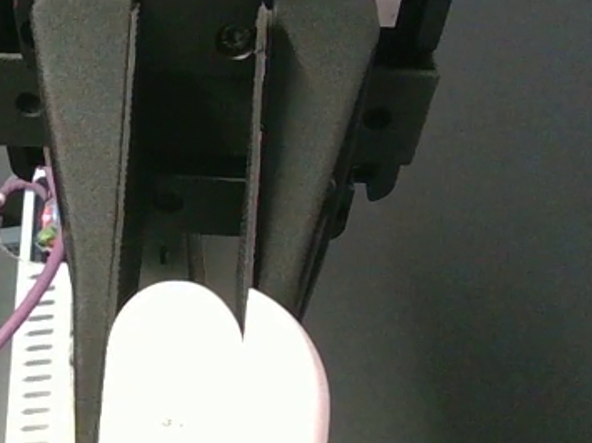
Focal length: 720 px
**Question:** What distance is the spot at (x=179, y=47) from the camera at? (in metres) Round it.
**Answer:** 0.15 metres

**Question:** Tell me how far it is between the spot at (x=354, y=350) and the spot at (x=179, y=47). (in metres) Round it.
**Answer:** 0.33 metres

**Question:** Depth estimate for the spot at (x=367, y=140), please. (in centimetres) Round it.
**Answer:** 18 centimetres

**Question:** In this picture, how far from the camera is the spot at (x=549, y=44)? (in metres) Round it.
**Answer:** 0.60 metres

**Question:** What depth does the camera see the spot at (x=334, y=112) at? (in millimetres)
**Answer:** 133 millimetres

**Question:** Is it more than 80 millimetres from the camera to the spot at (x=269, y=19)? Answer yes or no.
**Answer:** yes

